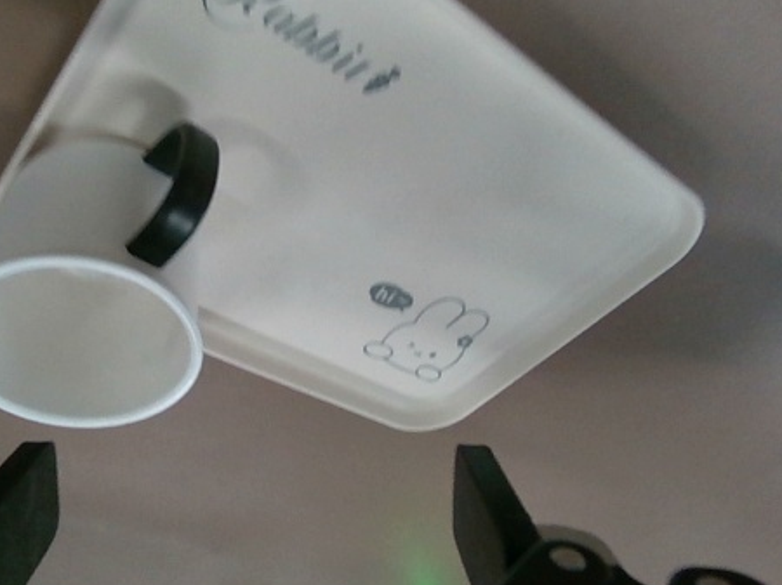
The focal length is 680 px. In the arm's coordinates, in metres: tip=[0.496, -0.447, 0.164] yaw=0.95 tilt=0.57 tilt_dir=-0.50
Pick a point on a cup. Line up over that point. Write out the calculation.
Cup: at (70, 330)
Spot straight below the gripper: (241, 134)
Gap right in the picture ≈ -0.082 m
Gap up in the picture ≈ -0.068 m
Picture right, in the arm's axes = (cos(yaw), sin(yaw)) = (cos(0.95), sin(0.95)) = (0.582, 0.813)
Picture up, in the arm's axes = (-sin(yaw), cos(yaw)) = (-0.813, 0.582)
Move = gap right × picture right + gap up × picture up = -0.082 × (0.582, 0.813) + (-0.068) × (-0.813, 0.582) = (0.008, -0.106) m
Target = tip + move = (0.496, -0.447) + (0.008, -0.106) = (0.504, -0.553) m
Distance to move = √(0.008² + (-0.106)²) = 0.106 m
Lined up before moving (within 0.02 m)? 0.106 ≥ 0.02, so no
